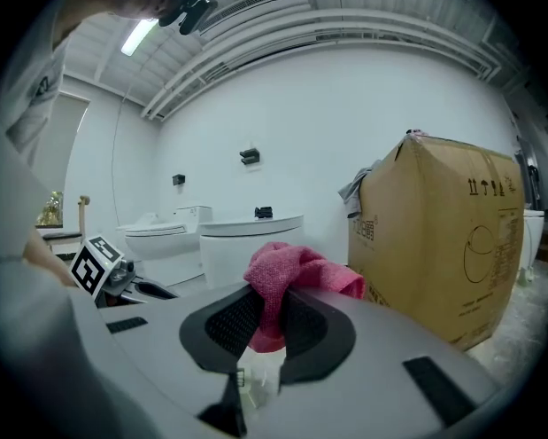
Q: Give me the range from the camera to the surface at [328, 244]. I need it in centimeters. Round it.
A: 100 cm
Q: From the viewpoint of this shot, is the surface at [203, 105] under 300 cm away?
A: yep
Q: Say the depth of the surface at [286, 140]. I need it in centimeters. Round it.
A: 107 cm
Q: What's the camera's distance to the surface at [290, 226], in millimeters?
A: 603 mm
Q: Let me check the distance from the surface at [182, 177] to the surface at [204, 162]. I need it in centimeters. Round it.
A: 43 cm
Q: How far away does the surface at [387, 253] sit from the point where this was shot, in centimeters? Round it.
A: 32 cm
